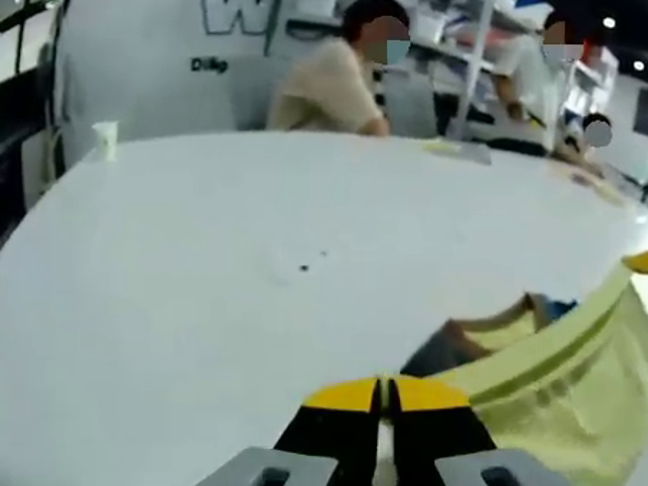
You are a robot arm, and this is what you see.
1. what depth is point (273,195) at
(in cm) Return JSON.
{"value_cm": 46.7}
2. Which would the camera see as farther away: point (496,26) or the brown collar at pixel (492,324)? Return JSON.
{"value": "point (496,26)"}
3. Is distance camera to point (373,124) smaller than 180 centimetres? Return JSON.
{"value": true}
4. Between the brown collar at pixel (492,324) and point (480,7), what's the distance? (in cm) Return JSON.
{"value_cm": 281.6}
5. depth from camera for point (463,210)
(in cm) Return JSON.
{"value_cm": 49.7}
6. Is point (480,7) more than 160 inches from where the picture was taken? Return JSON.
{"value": false}
